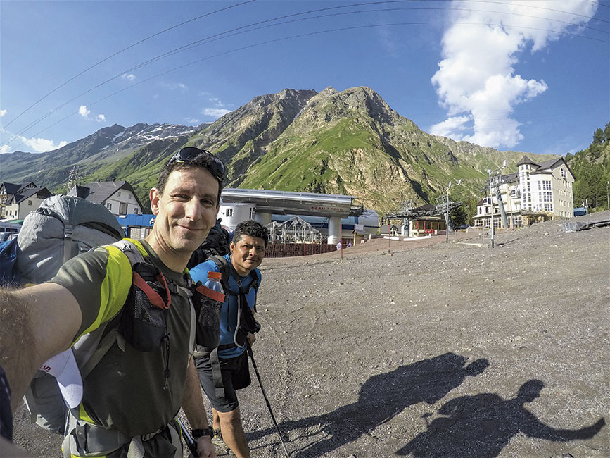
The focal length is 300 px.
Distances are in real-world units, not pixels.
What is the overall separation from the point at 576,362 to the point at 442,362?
2.14 m

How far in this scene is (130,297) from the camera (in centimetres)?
139

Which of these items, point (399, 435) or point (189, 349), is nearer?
point (189, 349)

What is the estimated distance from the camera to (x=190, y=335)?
70.8 inches

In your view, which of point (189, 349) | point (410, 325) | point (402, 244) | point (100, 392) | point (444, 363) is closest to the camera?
point (100, 392)

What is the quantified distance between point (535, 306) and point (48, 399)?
392 inches

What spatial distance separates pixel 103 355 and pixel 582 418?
555 centimetres

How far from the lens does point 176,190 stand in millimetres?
1819

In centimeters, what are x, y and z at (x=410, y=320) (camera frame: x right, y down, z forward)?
(295, 255, 841)

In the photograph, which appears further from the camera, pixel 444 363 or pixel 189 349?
pixel 444 363

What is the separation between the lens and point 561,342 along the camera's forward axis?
236 inches

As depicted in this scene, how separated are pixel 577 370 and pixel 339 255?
23099 mm

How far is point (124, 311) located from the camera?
1.40 m

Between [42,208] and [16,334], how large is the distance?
2.47 metres

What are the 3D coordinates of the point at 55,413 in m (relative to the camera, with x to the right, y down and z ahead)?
(-1.70, 1.26, 2.05)

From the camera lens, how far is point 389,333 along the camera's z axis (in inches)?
300

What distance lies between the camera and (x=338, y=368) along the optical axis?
238 inches

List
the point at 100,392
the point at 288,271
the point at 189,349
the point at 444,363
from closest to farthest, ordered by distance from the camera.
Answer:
1. the point at 100,392
2. the point at 189,349
3. the point at 444,363
4. the point at 288,271

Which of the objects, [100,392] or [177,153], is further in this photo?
[177,153]

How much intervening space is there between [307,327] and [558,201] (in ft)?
309

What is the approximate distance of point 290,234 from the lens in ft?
142

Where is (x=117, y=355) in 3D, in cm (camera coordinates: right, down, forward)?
(-90, 61, 144)

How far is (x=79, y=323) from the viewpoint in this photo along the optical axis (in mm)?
1174
